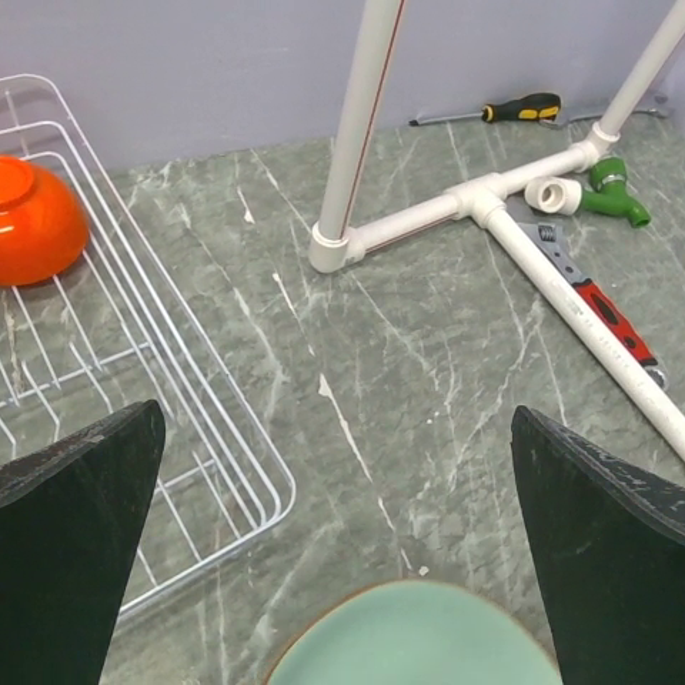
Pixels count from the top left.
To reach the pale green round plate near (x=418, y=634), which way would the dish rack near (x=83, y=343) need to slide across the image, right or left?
right
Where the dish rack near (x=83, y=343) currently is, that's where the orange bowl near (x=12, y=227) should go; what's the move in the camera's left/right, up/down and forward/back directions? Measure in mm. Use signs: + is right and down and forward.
36, 85, 39
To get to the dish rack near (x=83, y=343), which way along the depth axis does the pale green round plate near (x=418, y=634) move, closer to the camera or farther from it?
farther
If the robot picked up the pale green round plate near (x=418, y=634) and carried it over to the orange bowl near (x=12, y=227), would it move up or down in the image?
up
